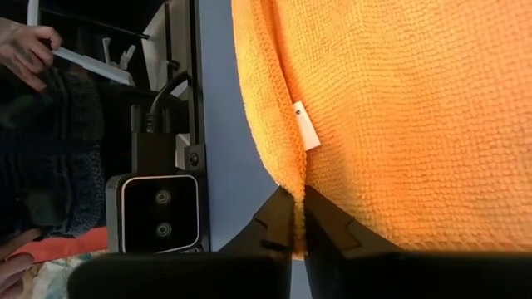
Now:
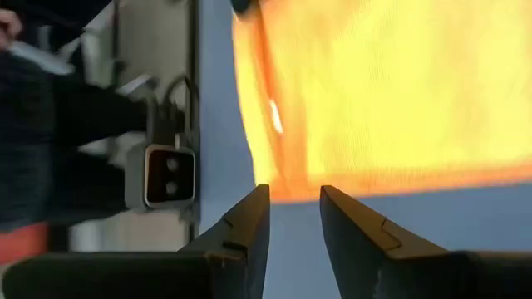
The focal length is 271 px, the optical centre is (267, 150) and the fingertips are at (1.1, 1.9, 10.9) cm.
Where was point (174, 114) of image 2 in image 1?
[170, 125]
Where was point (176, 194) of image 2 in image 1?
[171, 238]
